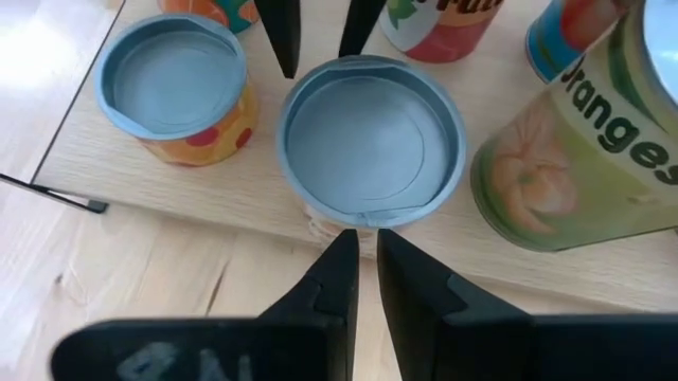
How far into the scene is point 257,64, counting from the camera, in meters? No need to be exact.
0.19
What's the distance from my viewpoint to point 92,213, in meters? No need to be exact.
0.20
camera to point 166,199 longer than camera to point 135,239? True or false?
false
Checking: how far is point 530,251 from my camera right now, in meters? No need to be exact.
0.16
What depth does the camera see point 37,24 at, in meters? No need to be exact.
0.24
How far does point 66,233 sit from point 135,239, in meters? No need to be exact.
0.04
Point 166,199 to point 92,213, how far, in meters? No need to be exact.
0.08
